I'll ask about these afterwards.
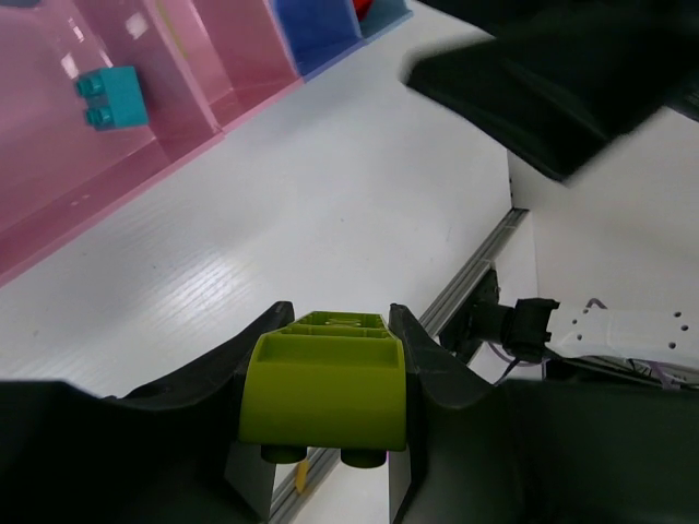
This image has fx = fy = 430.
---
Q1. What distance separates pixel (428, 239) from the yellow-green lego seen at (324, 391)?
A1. Somewhere around 51.1 cm.

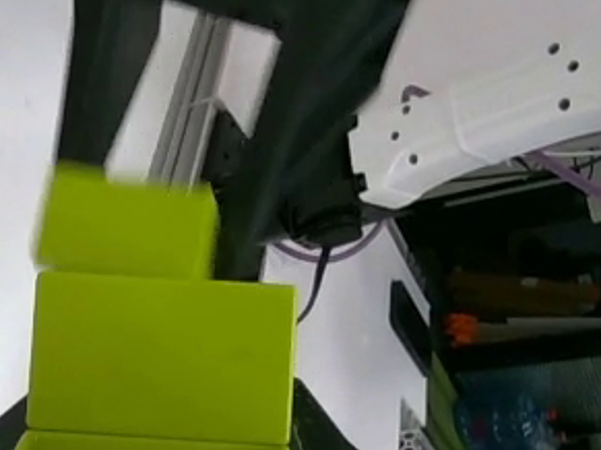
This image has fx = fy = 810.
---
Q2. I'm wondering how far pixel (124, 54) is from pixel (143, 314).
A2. They're about 9.4 cm apart.

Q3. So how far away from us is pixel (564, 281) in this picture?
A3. 453.9 cm or so.

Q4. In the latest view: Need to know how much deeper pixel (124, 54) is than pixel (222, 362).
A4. My estimate is 7.9 cm.

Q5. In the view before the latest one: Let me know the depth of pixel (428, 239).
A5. Roughly 57.8 cm.

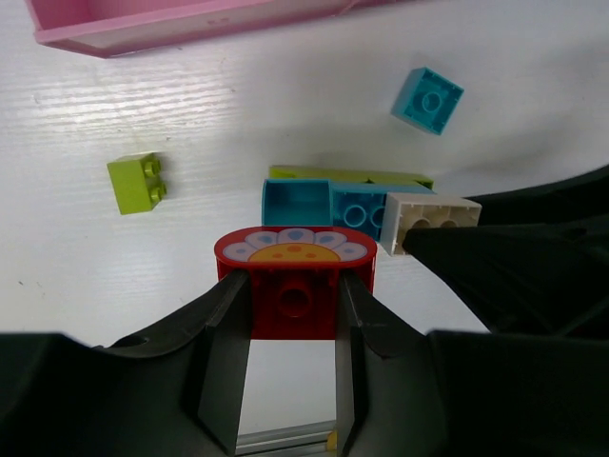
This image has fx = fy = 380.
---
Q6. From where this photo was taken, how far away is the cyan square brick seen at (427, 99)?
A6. 24.1 cm.

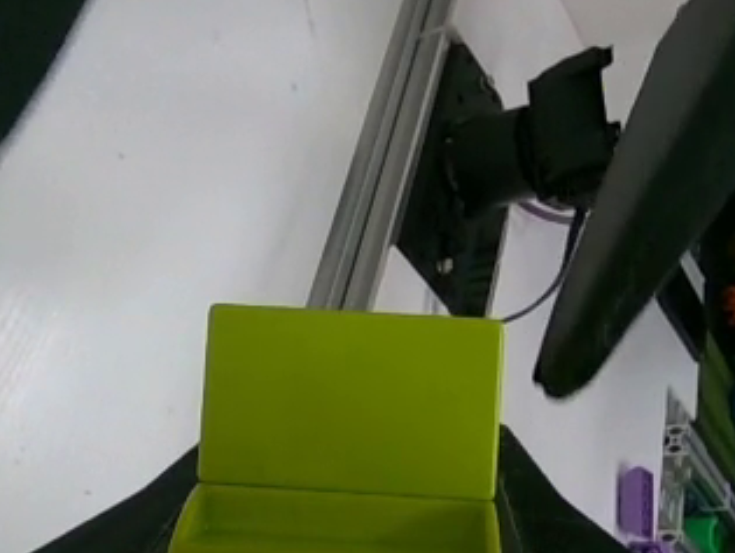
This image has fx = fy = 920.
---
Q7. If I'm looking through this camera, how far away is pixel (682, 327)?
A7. About 105.7 cm from the camera.

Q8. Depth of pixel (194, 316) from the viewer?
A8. I'd estimate 43.5 cm.

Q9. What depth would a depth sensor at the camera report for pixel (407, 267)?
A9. Pixel (407, 267) sits about 57.3 cm away.

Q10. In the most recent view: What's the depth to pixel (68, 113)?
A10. Depth: 39.4 cm.

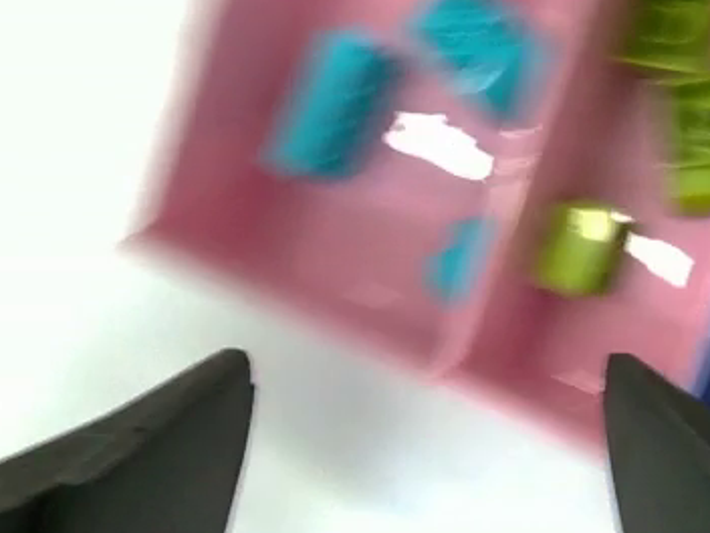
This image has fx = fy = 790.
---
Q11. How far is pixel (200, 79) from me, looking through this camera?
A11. Around 34.0 cm.

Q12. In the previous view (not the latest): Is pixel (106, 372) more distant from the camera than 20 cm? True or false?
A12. true

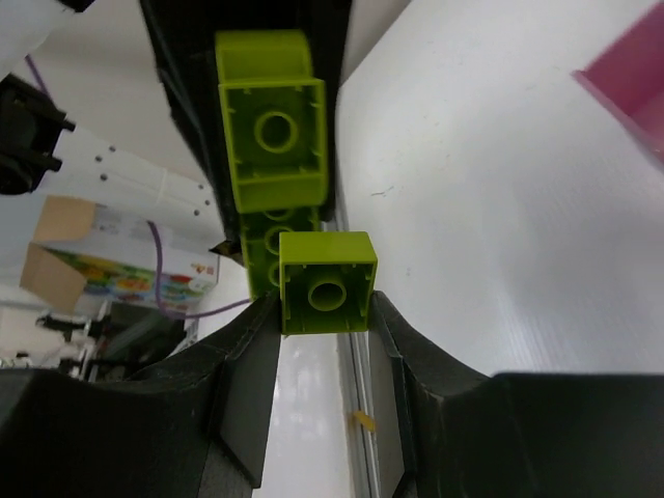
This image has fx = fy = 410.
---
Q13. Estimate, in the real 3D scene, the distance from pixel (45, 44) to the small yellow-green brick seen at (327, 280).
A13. Just about 70.0 cm.

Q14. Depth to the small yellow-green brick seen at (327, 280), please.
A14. 13.6 cm.

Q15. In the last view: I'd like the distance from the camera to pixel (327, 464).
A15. Around 45.5 cm.

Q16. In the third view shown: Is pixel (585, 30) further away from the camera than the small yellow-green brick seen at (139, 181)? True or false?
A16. true

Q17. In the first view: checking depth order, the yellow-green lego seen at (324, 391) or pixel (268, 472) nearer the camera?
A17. Looks like the yellow-green lego seen at (324, 391).

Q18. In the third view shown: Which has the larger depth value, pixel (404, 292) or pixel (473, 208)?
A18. Farther: pixel (404, 292)

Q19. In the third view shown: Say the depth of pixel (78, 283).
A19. The depth is 26.7 cm.

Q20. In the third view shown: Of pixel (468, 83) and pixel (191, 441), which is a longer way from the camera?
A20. Pixel (468, 83) is farther.

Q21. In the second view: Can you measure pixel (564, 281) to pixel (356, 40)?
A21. That's roughly 459.0 cm.

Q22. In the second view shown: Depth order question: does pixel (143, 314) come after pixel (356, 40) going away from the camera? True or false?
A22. false

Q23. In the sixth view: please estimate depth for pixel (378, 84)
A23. The camera is 59.3 cm from pixel (378, 84).

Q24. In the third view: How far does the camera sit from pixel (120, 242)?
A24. 26.2 cm from the camera.

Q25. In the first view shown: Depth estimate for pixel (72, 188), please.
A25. 25.2 cm from the camera.

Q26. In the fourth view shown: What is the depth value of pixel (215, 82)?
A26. I'd estimate 47.4 cm.

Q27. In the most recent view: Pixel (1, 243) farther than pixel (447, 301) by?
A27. Close to 33.5 cm.

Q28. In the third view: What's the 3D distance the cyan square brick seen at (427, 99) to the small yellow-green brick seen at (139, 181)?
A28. Just about 18.7 cm.

